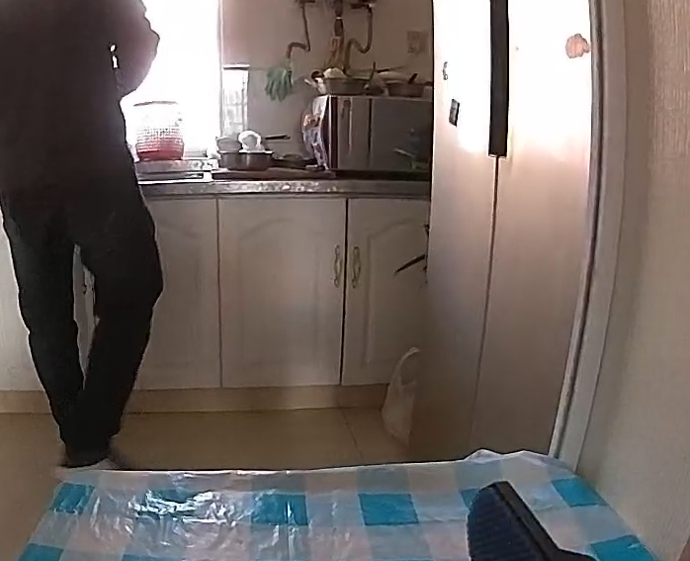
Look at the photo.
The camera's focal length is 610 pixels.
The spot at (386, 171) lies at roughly 2.055 metres from the camera.
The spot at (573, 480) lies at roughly 0.631 metres from the camera.
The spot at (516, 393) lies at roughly 1.088 metres from the camera.
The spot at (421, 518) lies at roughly 0.561 metres from the camera.
